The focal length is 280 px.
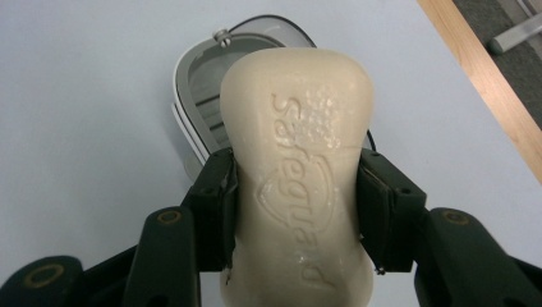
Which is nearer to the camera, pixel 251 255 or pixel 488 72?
pixel 251 255

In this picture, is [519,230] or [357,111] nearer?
[357,111]

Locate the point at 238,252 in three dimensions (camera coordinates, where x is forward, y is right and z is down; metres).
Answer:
(0.086, -0.010, 0.031)

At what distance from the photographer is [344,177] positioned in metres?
0.083

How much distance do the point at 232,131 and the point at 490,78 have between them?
0.961 ft

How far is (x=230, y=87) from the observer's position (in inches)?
3.33

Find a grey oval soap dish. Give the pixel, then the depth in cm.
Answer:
(205, 90), 15.3 cm

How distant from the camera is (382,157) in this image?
93 mm

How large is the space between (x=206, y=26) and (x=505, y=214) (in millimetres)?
281

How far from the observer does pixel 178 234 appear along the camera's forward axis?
0.200 ft

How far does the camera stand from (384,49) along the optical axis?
0.233 m

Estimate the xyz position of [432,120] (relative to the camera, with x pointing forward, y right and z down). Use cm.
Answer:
(22.8, 13.4, -2.7)

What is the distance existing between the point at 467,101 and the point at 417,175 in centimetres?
8.3

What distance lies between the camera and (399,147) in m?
0.220

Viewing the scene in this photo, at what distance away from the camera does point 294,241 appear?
79mm

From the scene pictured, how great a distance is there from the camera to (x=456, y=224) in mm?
63

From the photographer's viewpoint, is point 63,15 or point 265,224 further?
point 63,15

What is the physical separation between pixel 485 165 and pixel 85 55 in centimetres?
31.9
